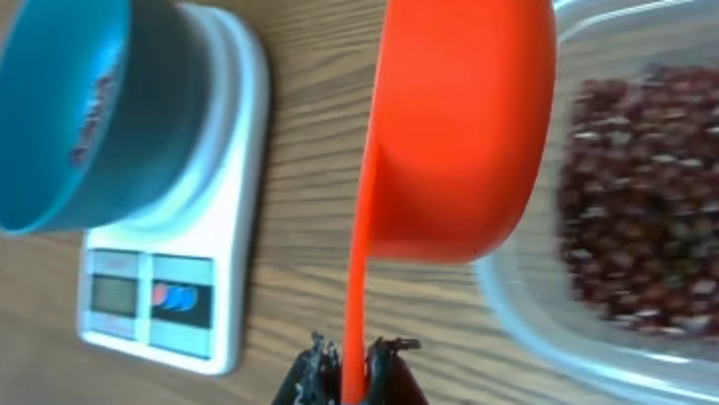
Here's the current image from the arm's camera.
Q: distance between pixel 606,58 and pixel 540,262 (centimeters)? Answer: 7.2 centimeters
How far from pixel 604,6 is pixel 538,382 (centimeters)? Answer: 14.4 centimeters
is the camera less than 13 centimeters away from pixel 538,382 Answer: nope
